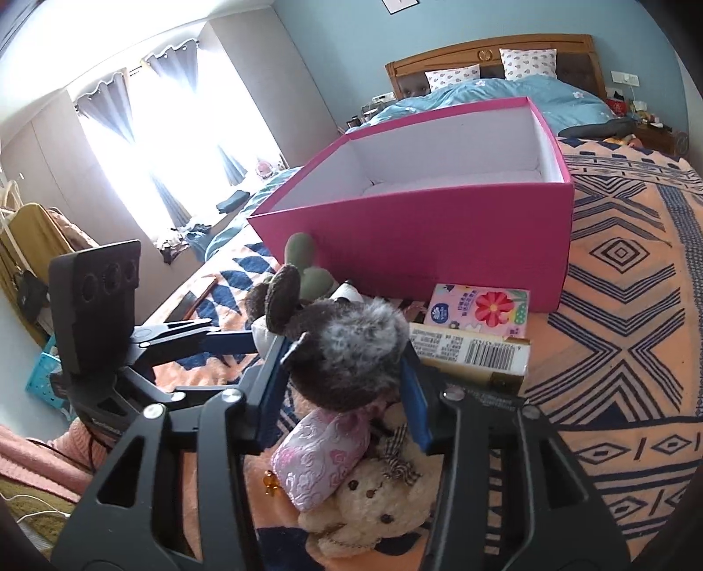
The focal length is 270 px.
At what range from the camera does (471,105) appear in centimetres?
26.5

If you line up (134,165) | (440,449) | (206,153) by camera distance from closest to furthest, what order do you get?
1. (440,449)
2. (134,165)
3. (206,153)

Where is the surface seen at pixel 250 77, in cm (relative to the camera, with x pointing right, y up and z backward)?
(-85.5, 187.3, -195.4)

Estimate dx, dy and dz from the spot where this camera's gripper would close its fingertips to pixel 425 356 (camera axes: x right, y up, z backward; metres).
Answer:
(0.044, -0.007, -0.006)

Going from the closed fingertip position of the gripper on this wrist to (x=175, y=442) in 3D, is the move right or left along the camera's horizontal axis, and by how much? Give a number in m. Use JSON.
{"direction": "left", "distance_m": 0.051}

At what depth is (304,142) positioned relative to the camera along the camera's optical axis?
99.28 inches

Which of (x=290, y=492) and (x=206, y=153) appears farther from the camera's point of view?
(x=206, y=153)

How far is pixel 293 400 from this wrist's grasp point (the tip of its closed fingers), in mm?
115

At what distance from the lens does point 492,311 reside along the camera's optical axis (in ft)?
0.518

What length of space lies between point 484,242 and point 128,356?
254mm

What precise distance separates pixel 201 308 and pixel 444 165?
1.458 ft

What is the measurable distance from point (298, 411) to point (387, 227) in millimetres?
160

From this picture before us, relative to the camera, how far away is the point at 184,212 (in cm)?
211.3

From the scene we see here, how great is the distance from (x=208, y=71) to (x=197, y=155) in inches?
36.94

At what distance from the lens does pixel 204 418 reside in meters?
0.063

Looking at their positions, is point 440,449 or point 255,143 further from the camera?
point 255,143

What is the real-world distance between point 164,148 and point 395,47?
2210 millimetres

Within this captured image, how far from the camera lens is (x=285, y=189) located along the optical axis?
0.319m

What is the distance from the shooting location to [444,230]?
16.1cm

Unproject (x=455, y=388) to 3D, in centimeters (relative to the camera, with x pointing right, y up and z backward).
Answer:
(3.8, -3.7, -7.7)

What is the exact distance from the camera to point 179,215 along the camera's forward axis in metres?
2.083

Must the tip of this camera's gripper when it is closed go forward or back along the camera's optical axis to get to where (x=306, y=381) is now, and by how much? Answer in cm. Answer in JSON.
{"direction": "back", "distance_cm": 2.3}

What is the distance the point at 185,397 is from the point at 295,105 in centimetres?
290.0

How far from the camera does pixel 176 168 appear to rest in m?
1.983

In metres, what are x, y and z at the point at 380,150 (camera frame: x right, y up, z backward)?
(0.063, 0.196, -0.389)

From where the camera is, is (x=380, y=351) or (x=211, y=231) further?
(x=211, y=231)

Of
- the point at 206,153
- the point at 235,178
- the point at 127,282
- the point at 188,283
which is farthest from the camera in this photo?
the point at 235,178
